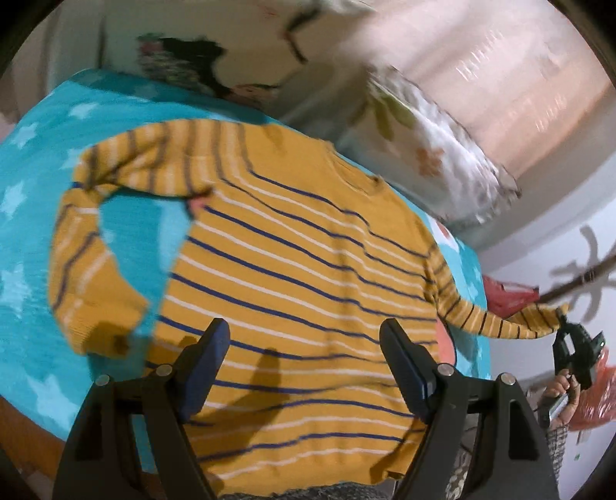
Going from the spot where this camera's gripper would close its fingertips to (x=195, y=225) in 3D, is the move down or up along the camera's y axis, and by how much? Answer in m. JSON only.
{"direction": "up", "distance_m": 0.068}

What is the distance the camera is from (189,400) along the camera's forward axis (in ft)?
0.209

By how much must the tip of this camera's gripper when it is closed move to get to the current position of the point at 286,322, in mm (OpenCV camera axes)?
(-19, 33, 107)

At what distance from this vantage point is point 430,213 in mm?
535

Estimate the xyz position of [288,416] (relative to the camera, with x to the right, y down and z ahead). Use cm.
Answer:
(-1.6, 15.4, 19.1)

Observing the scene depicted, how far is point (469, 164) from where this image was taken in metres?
0.387

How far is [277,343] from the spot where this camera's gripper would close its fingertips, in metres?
0.108

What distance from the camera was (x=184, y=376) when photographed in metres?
0.068

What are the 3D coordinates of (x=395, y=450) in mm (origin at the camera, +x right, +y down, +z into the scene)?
(123, 264, 224)

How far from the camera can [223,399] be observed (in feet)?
0.560

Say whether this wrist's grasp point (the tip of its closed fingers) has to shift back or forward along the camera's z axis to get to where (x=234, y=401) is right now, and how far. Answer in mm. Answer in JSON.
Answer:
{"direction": "forward", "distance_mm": 44}

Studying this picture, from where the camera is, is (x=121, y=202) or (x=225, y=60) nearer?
(x=121, y=202)

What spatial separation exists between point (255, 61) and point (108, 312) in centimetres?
34.8

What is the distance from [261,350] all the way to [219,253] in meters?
0.105

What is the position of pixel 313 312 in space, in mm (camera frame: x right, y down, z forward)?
(9, 62, 257)

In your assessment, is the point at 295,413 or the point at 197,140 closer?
the point at 295,413

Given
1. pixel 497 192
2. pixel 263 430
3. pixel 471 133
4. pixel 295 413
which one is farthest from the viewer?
pixel 497 192

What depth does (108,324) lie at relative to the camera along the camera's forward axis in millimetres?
144

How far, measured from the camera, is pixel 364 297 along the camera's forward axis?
1.009ft

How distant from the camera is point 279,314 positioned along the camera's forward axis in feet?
0.775

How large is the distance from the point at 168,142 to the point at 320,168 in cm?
22.4

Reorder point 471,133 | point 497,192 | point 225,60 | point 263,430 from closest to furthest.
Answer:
point 263,430 < point 225,60 < point 471,133 < point 497,192

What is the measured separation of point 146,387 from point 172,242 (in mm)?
188

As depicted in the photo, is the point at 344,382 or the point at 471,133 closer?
the point at 344,382

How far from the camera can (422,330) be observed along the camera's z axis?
0.356 m

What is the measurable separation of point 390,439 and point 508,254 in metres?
0.933

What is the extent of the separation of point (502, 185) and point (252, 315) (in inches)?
24.49
